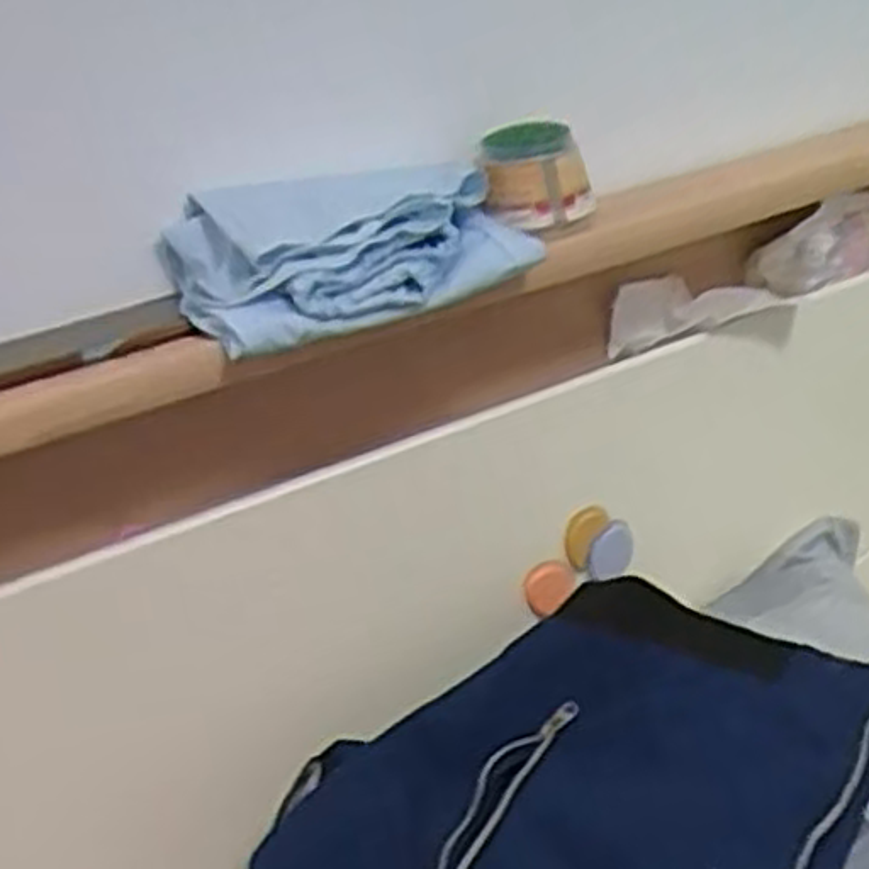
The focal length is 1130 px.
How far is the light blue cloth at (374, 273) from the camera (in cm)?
77.2
